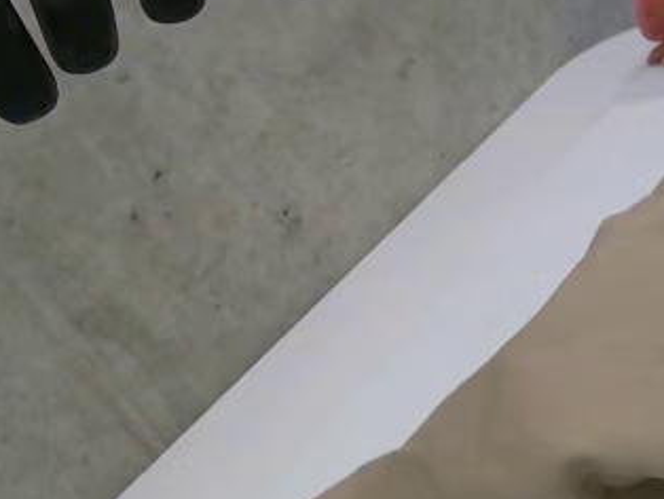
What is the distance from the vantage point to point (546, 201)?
1.974 feet

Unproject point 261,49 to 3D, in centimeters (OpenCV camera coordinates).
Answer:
(-6.1, -17.1, 72.8)

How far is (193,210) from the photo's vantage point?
2.206ft

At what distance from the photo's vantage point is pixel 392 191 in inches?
31.14

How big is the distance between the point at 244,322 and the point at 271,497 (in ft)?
0.797

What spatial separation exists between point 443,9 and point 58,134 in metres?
0.425

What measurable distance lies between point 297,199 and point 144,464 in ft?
0.848

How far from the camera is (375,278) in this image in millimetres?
687

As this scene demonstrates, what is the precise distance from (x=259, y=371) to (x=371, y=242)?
0.180 meters

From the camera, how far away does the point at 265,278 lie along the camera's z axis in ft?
2.299

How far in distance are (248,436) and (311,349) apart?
0.324 feet

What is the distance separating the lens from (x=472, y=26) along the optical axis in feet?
2.884

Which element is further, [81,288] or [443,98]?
[443,98]

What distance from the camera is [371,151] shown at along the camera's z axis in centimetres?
78.2

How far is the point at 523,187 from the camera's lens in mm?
657

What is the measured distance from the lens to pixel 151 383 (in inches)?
24.87

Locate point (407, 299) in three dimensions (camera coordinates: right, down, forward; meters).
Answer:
(0.055, 0.037, 0.606)

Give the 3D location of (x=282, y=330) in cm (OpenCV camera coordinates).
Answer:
(-4.2, 7.0, 70.2)

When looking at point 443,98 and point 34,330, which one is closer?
point 34,330

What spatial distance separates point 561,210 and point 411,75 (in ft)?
0.979
